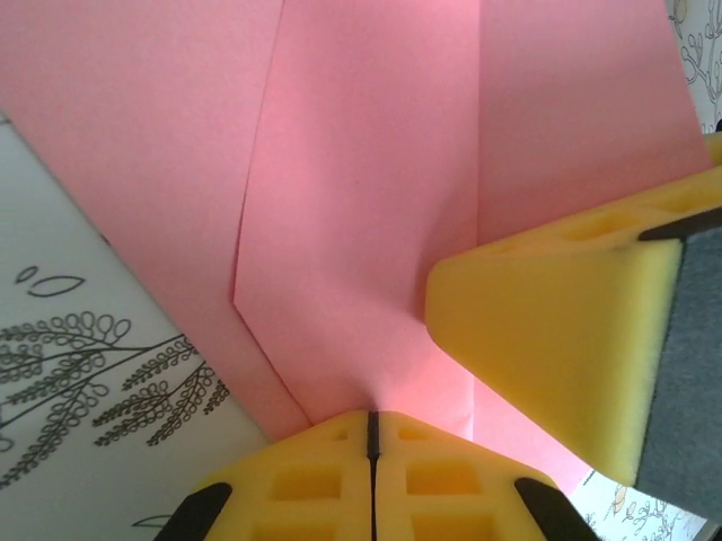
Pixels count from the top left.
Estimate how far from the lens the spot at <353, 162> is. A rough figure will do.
Around 78 millimeters
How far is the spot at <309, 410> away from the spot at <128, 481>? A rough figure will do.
Around 32 millimeters
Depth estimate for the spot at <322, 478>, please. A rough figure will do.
Around 70 millimeters
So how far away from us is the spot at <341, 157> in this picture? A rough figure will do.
Around 77 millimeters
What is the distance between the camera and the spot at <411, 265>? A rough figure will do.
Around 90 millimeters
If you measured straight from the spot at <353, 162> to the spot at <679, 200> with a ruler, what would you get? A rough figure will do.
Around 52 millimeters
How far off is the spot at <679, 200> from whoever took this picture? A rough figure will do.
Around 66 millimeters
